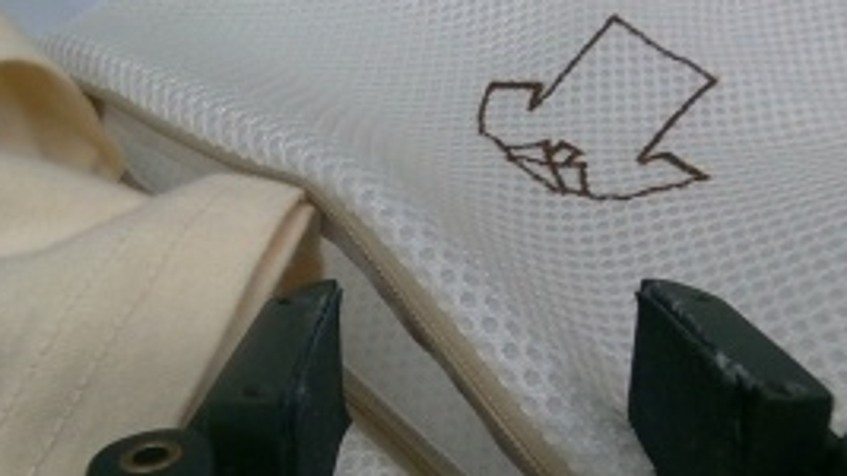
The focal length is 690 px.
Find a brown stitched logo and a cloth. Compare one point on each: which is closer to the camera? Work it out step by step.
Brown stitched logo: pixel (626, 84), depth ≈ 18.8 cm
Cloth: pixel (17, 303), depth ≈ 11.4 cm
Depths: 11.4 < 18.8
Closer: cloth
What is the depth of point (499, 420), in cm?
10.4
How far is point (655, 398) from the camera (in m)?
0.10
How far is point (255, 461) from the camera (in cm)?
7.1
